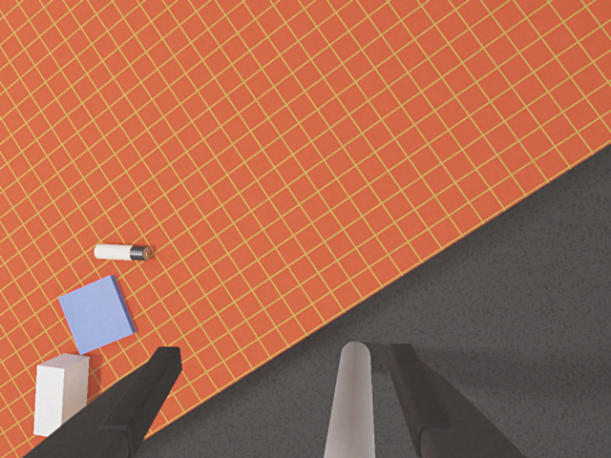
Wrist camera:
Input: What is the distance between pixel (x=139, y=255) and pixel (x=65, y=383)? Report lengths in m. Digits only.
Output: 0.177
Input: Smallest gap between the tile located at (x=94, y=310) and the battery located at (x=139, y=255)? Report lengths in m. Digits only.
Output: 0.021
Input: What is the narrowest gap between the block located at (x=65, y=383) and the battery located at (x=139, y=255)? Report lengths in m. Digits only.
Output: 0.132
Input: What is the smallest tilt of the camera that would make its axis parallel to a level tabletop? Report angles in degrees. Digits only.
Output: 82
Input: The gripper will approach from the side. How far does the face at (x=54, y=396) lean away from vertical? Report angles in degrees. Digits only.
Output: 90
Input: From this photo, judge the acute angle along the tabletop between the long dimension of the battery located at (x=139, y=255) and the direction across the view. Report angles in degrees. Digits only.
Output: 2
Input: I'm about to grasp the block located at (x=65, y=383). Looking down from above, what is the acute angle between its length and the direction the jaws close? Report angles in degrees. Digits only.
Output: 85
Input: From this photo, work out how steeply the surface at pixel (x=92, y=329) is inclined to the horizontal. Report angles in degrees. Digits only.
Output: 0
